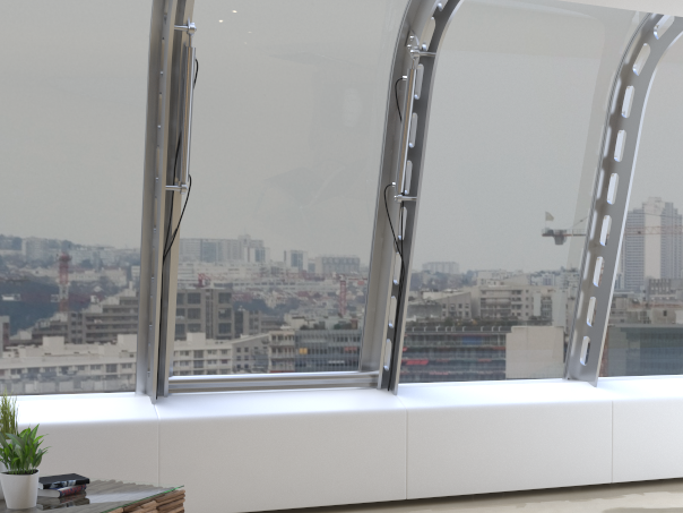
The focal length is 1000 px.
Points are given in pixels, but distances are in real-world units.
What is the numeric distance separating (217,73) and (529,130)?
2.11 meters

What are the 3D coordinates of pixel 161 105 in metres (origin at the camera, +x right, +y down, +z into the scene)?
(-1.02, -0.85, 5.83)

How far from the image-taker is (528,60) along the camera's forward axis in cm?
649

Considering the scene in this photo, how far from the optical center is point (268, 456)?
19.7 ft

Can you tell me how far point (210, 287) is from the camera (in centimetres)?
627

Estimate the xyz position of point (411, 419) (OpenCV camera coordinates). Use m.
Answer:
(0.44, 1.03, 6.31)

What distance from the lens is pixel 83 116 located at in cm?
580

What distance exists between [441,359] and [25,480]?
3266 millimetres

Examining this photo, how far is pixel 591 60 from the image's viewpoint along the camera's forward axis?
6614 mm

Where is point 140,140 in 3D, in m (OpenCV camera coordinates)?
(-1.15, -0.66, 5.93)

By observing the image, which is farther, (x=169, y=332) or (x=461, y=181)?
(x=461, y=181)

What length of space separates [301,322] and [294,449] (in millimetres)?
866

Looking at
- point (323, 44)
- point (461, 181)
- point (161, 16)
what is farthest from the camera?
point (461, 181)

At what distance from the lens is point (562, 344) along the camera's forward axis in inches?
283

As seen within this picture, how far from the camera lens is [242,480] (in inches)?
235

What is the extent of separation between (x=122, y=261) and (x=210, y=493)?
4.81ft

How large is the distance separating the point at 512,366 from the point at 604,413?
735 millimetres

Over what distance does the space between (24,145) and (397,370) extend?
261 cm

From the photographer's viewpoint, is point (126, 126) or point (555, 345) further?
point (555, 345)

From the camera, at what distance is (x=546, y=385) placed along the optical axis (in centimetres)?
693

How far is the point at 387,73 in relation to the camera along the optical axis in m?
6.27

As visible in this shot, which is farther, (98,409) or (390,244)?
(390,244)

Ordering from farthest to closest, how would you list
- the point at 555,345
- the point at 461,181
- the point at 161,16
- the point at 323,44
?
1. the point at 555,345
2. the point at 461,181
3. the point at 323,44
4. the point at 161,16
